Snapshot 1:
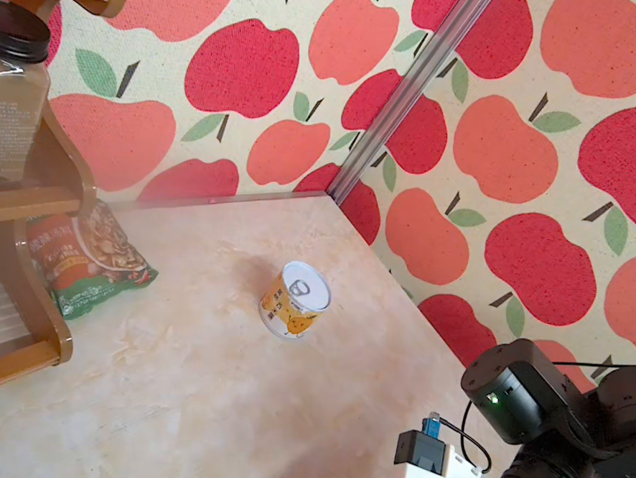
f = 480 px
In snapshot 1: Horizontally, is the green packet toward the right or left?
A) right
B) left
B
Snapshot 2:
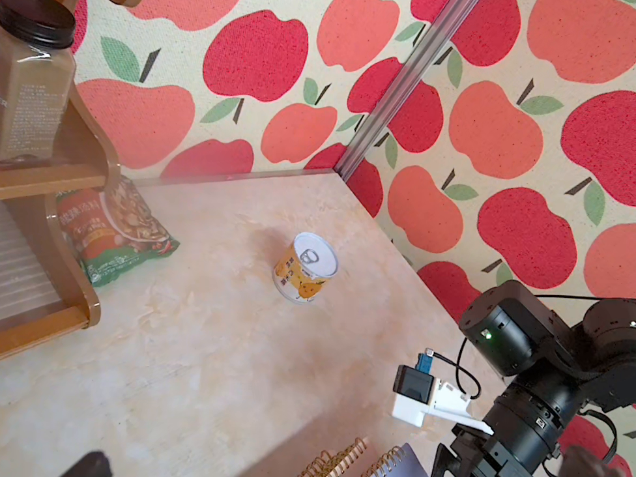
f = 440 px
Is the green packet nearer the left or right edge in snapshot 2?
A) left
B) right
A
